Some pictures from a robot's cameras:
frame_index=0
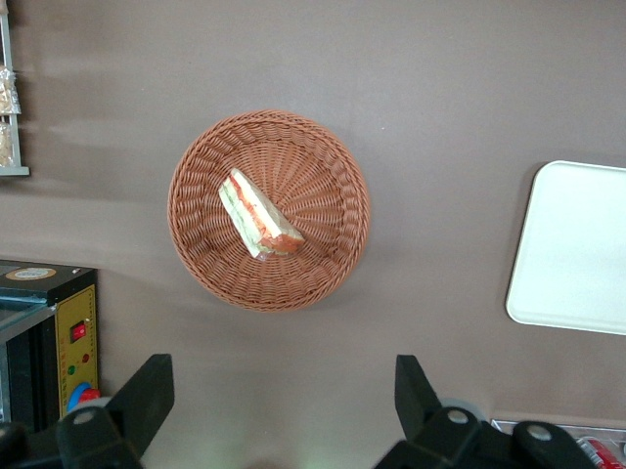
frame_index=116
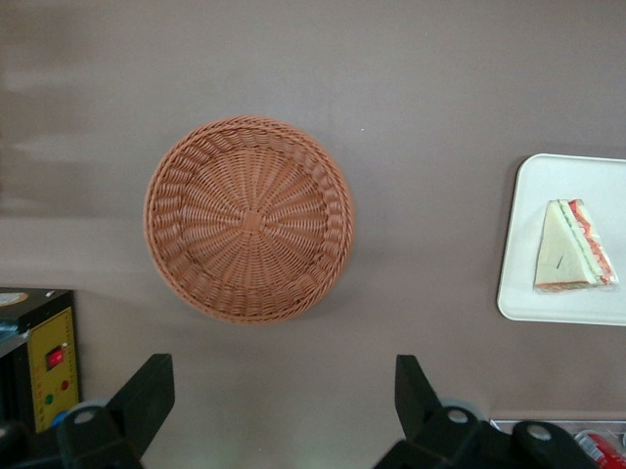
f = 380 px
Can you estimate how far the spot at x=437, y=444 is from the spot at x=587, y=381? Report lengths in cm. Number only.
73.3
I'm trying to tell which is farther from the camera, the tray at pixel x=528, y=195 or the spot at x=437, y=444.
tray at pixel x=528, y=195
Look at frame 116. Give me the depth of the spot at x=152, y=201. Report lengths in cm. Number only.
52.4
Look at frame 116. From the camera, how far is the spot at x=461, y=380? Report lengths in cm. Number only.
64.1
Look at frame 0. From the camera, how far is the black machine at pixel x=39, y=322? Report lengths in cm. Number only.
49.7
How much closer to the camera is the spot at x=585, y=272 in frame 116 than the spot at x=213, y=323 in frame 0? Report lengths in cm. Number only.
12.1
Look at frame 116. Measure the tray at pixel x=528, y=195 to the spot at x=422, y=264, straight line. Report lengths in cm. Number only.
19.4
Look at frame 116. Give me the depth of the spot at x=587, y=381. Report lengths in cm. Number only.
64.8
